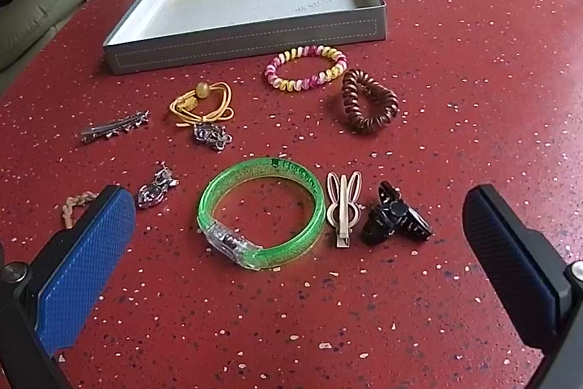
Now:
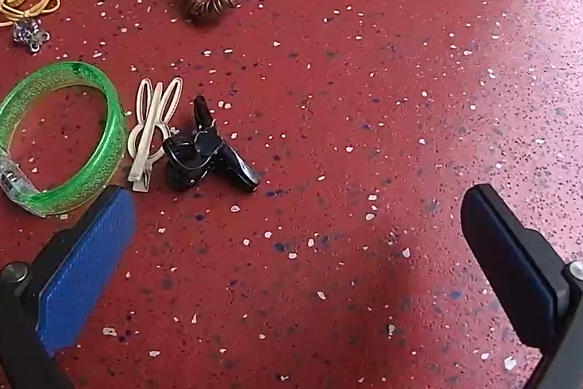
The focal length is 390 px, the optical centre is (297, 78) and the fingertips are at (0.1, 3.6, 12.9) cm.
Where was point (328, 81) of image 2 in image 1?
[461, 171]
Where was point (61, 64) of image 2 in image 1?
[258, 160]
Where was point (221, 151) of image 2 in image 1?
[408, 213]
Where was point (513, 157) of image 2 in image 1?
out of view
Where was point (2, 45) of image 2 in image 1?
[179, 142]
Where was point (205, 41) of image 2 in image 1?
[370, 147]
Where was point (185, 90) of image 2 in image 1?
[363, 180]
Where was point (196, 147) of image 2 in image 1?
[392, 211]
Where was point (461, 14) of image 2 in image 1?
[541, 118]
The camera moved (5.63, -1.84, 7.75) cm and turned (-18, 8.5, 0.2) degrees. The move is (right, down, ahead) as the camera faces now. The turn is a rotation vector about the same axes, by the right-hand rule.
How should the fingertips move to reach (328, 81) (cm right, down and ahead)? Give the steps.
Match in image 1: (461, 171)
Lens distortion: too large to triangulate
Depth by eye ≈ 17.3 cm
Right of the camera = (x − centre x) × depth ÷ focal length = (328 − 297) × 17.3 ÷ 390 = 1.4 cm
Down from the camera = (y − centre y) × depth ÷ focal length = (81 − 78) × 17.3 ÷ 390 = 0.1 cm
Offset = (right, down, depth) − fingertips = (1.4, 0.1, 17.3) − (0.1, 3.6, 12.9) = (1.3, -3.5, 4.4) cm
Is that point where the fingertips would close? no
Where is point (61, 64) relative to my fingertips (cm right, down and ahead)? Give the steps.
Match in image 1: (258, 160)
Lens distortion: too large to triangulate
Depth by eye ≈ 16.6 cm
Right of the camera ≈ -11.5 cm
Down from the camera ≈ -0.7 cm
Offset = (right, down, depth) − fingertips = (-11.5, -0.7, 16.6) − (0.1, 3.6, 12.9) = (-11.6, -4.3, 3.7) cm
Is that point where the fingertips would close? no
